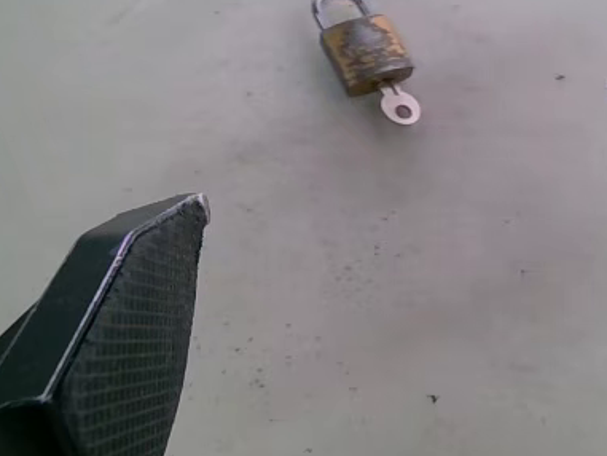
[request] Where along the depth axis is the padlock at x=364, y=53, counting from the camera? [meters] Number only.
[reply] 0.197
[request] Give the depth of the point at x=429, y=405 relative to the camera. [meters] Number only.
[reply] 0.163
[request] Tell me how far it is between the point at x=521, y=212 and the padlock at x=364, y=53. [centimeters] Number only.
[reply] 7.0
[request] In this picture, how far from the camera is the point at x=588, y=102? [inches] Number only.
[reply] 8.1
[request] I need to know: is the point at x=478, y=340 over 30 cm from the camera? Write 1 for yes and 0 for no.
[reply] 0
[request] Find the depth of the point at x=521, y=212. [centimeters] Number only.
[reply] 18.6
